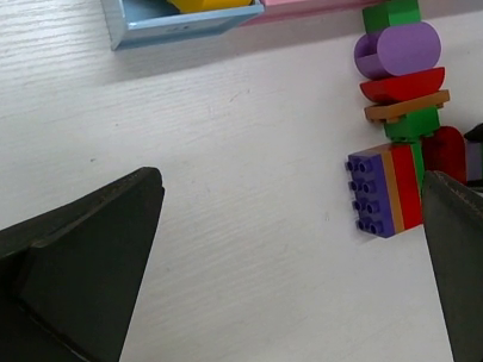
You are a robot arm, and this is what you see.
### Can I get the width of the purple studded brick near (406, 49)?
0.037 meters

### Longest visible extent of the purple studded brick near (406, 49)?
0.068 meters

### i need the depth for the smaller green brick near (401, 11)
0.359 meters

